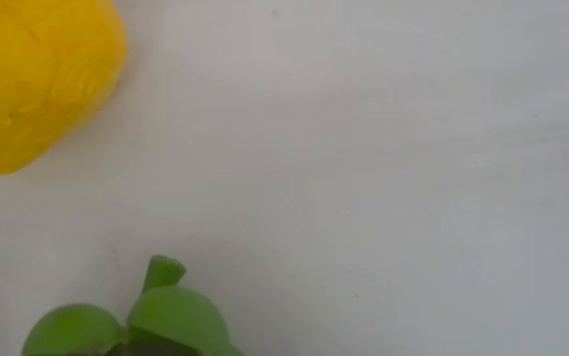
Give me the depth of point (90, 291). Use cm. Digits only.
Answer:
10.2
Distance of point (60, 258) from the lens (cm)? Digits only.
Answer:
10.2
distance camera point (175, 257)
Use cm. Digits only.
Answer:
10.5
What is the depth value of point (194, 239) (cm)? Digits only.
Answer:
10.7
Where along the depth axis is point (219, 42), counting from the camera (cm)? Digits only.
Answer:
11.3
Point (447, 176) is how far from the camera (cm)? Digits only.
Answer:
11.6
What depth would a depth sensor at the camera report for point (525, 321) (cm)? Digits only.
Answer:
11.5
